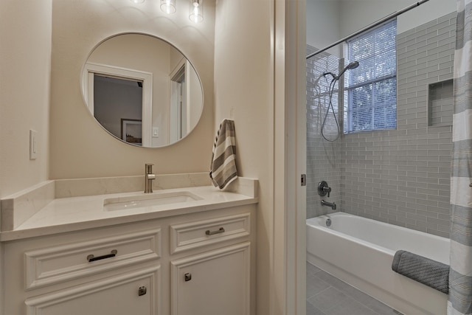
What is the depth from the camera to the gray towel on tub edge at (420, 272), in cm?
129.8
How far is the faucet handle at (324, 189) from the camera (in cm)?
240.0
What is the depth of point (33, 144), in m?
0.938
